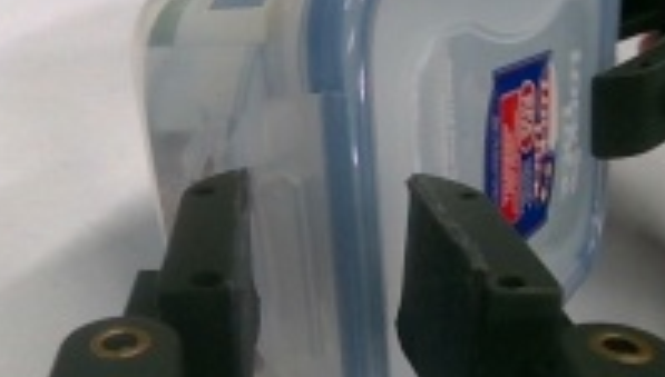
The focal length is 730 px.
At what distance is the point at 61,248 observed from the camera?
14.7cm

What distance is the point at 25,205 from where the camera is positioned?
148 mm

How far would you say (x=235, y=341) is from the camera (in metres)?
0.08

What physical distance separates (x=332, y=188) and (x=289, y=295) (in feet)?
0.07

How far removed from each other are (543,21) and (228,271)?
10.6cm

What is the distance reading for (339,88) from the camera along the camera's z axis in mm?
105

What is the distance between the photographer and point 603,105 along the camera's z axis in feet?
0.58

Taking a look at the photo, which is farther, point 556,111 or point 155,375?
point 556,111

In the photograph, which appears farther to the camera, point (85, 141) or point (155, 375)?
point (85, 141)

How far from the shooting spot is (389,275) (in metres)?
0.12

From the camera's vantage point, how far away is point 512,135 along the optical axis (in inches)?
6.27

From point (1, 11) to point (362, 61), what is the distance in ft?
0.37

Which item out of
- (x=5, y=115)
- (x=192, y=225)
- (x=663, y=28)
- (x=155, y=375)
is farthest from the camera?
(x=663, y=28)

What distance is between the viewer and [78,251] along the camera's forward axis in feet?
0.49

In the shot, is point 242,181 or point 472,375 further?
point 242,181

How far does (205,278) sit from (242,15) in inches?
2.29

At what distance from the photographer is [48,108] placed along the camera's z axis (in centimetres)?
16.7

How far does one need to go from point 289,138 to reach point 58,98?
0.09 meters

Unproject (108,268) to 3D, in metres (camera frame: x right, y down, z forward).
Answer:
(-0.048, 0.017, 0.151)

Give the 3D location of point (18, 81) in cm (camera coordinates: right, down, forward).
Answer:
(-7.3, -2.5, 16.7)

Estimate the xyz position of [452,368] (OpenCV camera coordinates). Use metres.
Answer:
(0.014, 0.022, 0.087)

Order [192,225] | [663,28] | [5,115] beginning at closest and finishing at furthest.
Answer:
1. [192,225]
2. [5,115]
3. [663,28]

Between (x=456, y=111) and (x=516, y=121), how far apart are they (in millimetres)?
27
